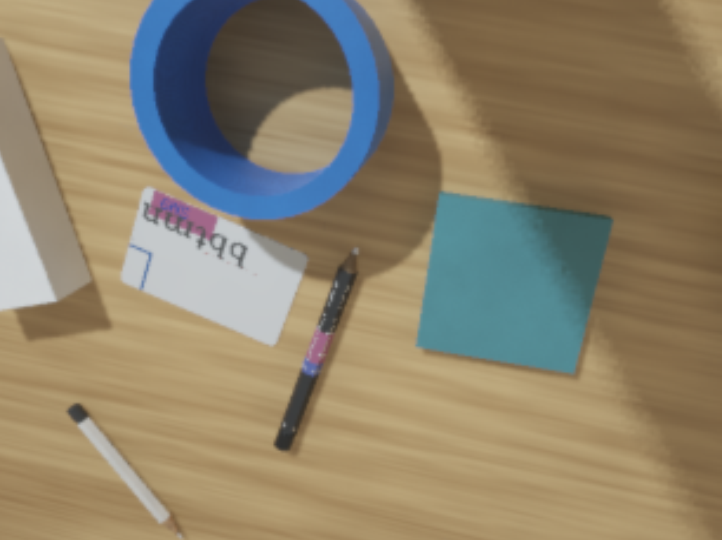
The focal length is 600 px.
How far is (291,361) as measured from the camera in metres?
0.31

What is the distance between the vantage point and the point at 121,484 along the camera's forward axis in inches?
14.19

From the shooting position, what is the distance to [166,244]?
302 mm

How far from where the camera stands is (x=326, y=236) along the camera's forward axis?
288 mm

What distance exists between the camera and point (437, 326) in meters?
0.28

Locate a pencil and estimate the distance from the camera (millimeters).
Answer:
(317, 352), 299 millimeters

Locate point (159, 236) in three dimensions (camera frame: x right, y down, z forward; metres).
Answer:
(-0.099, -0.017, 0.302)

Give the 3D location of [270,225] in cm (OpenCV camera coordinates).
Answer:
(-4.3, -2.2, 29.1)

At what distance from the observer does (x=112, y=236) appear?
0.31 metres

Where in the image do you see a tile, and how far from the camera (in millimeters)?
(510, 281), 272 millimeters

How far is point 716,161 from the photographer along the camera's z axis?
9.77 inches

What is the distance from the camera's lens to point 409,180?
0.893ft

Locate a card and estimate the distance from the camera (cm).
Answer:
(211, 267), 30.2 cm
